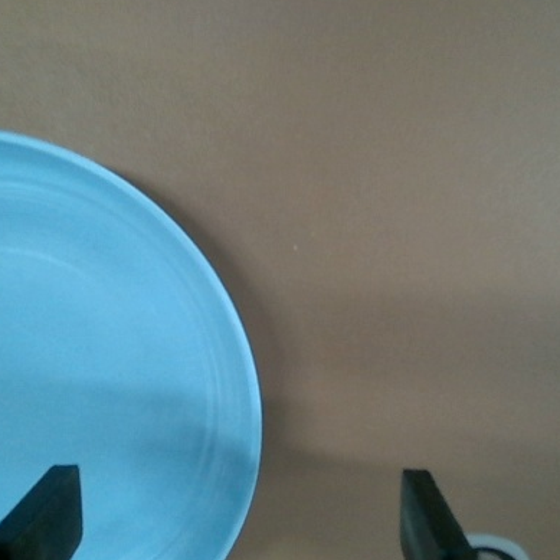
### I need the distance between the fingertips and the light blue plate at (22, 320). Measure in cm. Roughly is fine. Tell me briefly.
The fingertips are 11cm from the light blue plate at (22, 320).

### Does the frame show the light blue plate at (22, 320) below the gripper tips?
No.

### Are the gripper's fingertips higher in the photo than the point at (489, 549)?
Yes.

